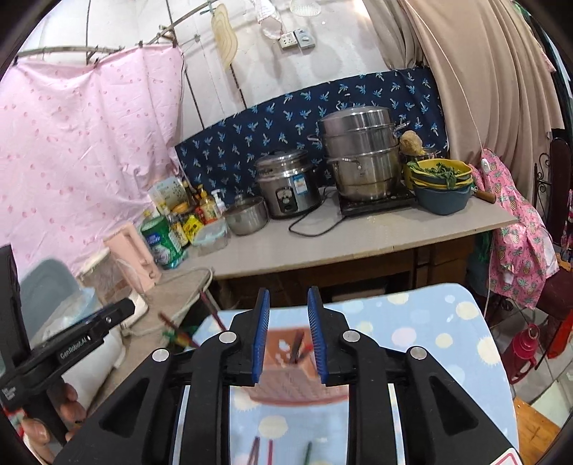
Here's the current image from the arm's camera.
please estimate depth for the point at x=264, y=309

Approximately 10.1 centimetres.

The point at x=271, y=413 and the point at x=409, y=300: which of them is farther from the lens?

The point at x=409, y=300.

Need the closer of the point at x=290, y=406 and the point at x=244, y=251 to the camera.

The point at x=290, y=406.

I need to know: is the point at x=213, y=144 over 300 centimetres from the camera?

No.

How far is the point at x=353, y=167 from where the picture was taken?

Approximately 68.4 centimetres.

